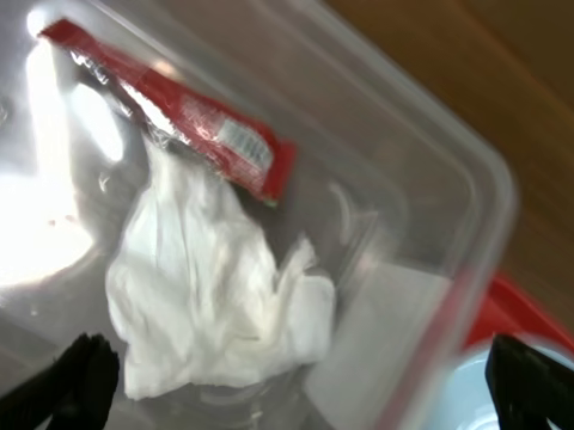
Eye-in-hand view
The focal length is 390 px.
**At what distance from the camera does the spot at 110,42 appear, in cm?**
It's 21.4 centimeters away.

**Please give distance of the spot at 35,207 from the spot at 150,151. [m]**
Looks like 0.066 meters.

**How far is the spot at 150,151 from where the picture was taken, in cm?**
Somewhere near 20.0 centimeters.

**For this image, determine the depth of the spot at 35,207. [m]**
0.202 meters.

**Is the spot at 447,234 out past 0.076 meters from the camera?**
yes

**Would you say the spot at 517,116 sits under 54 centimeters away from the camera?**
yes

